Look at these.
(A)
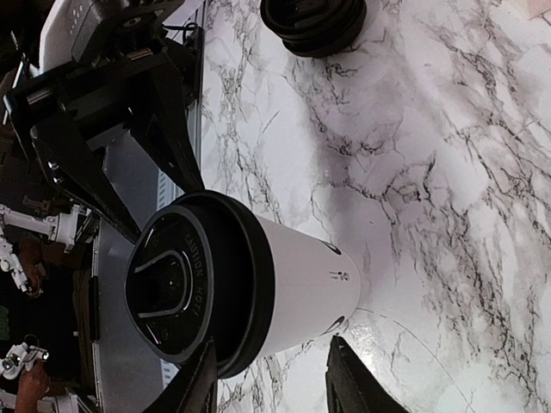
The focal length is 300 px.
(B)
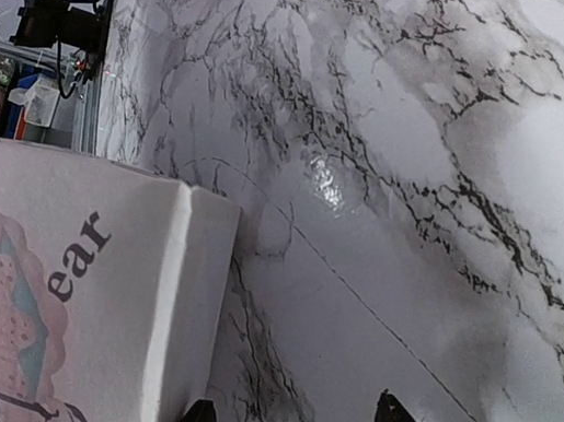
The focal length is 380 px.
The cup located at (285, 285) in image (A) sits 11.8 centimetres from the camera.
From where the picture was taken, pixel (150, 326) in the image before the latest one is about 12.1 centimetres away.
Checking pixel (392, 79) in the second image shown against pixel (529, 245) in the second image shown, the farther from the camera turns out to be pixel (392, 79) in the second image shown.
